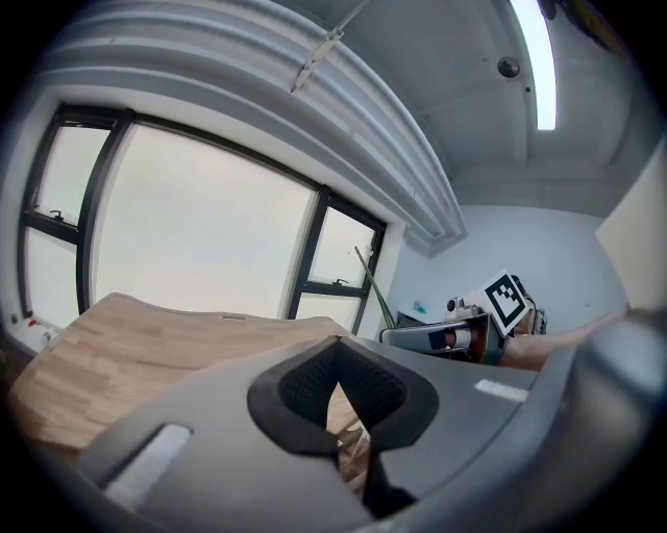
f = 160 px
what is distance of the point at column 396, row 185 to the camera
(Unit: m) The depth is 1.367 m.
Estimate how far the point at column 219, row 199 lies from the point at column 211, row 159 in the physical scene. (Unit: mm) Close to 300 mm.
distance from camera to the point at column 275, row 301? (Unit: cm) 128.2 cm or so.
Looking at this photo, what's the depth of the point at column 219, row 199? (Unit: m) Maybe 0.902 m.
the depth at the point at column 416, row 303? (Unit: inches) Estimated at 88.5 in.
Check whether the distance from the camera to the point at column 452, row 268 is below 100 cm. No
